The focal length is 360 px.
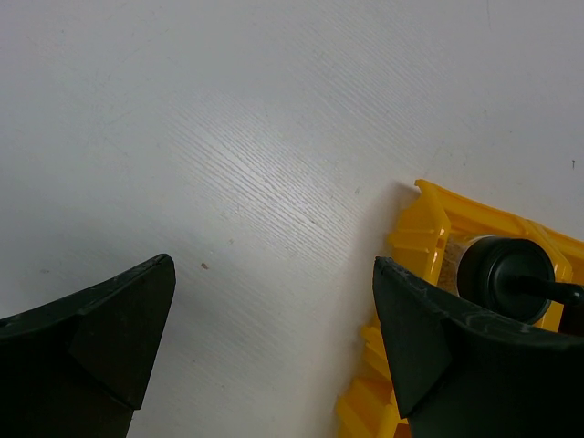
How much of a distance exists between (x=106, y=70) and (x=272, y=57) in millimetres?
137

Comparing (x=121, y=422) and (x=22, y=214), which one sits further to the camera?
(x=22, y=214)

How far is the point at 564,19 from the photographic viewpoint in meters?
0.387

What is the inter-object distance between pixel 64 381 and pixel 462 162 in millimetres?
374

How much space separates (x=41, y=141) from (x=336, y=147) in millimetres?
241

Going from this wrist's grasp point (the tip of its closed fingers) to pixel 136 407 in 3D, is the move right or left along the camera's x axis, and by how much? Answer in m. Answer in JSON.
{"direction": "left", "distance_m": 0.042}

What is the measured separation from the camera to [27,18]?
27.0cm

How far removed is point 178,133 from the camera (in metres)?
0.296

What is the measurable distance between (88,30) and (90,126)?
7.6 cm

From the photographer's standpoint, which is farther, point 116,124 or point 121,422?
point 116,124

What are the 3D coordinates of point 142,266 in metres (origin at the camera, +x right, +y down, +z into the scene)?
(-0.050, 0.016, 0.125)

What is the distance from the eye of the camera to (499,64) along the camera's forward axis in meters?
0.369

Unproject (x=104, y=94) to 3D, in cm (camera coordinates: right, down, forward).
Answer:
(-14.4, -10.2, 28.2)

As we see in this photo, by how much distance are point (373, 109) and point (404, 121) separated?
0.112 feet

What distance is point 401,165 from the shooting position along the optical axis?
34.3 centimetres

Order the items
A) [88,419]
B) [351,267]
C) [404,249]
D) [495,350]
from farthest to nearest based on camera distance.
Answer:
[351,267] > [404,249] > [88,419] > [495,350]

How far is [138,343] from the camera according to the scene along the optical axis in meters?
0.113

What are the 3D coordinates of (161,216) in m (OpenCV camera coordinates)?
(-0.101, -0.005, 0.293)

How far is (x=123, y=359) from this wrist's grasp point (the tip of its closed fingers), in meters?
0.066

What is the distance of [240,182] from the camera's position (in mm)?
307

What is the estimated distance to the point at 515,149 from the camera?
1.226 feet

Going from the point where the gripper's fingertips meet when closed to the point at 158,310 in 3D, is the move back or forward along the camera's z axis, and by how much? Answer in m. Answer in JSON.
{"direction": "back", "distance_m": 0.019}

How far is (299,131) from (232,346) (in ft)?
0.643

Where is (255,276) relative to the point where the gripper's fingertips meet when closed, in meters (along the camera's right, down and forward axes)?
(-0.020, 0.030, 0.161)

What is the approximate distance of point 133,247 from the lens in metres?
0.288

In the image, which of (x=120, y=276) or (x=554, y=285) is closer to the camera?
(x=120, y=276)

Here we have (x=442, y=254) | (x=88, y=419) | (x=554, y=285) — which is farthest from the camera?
(x=442, y=254)
